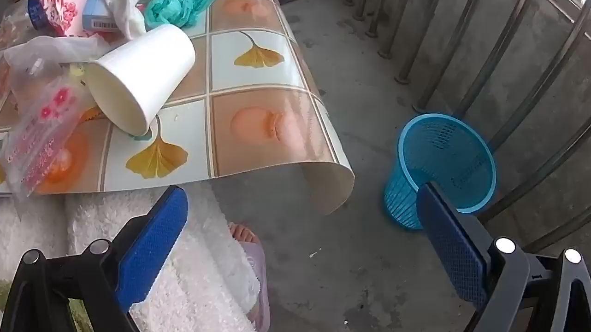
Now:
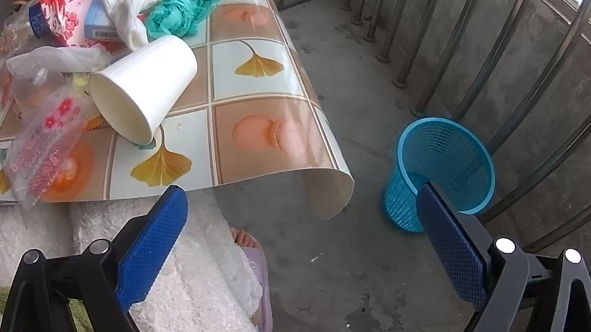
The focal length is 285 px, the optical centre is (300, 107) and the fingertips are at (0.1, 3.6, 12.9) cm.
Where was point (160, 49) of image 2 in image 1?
[157, 38]
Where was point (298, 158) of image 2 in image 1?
[298, 151]
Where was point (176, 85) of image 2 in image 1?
[174, 75]
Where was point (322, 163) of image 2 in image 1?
[322, 156]
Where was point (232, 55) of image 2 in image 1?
[232, 46]
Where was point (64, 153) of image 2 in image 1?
[59, 143]
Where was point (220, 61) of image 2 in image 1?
[219, 51]
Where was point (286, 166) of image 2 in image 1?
[285, 159]
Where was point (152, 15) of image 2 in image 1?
[151, 5]
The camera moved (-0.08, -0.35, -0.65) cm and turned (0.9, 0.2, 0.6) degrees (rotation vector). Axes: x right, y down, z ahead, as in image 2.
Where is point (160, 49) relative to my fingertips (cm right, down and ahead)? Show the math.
Match in image 1: (157, 38)
Lens distortion: too large to triangulate
Depth ≈ 22.0 cm
Right of the camera ≈ -12.1 cm
Down from the camera ≈ -5.0 cm
From the fingertips = (right, down, depth) - fingertips = (-12.1, -5.0, 22.0) - (0.1, 3.6, 12.9) = (-12.2, -8.6, 9.1) cm
If I closed now, would that point be between the fingertips? no
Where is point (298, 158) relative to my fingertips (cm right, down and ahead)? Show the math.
Match in image 1: (298, 151)
Lens distortion: small
With the camera's turn undone = (298, 151) rotated by (-0.9, -0.2, -0.6) degrees = (297, 156)
Parallax in y = 156 - 158 = -2 px, too small to triangulate
Depth ≈ 21.8 cm
Right of the camera = (x - centre x) × depth / focal length = (298 - 300) × 21.8 / 285 = -0.2 cm
Down from the camera = (y - centre y) × depth / focal length = (158 - 107) × 21.8 / 285 = 3.9 cm
From the fingertips = (right, down, depth) - fingertips = (-0.2, 3.9, 21.8) - (0.1, 3.6, 12.9) = (-0.3, 0.3, 8.9) cm
If I closed now, would that point be between the fingertips? no
